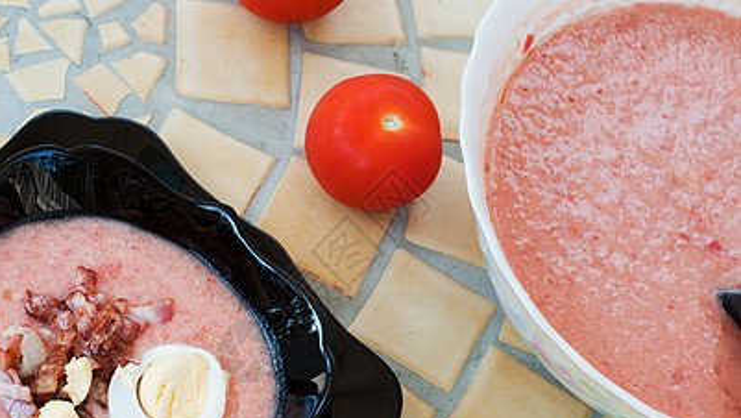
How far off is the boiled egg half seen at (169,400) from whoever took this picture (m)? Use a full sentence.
Seen from the camera, the boiled egg half seen at (169,400) lies at a depth of 0.560 m.
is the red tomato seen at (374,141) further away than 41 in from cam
no
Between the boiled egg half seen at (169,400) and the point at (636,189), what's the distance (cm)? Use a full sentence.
A straight line from the boiled egg half seen at (169,400) to the point at (636,189) would be 22.3 cm long.
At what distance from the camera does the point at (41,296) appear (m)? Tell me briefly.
The depth of the point at (41,296) is 0.572 m.
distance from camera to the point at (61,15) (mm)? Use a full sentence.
Seen from the camera, the point at (61,15) lies at a depth of 636 mm.
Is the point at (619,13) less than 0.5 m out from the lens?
no
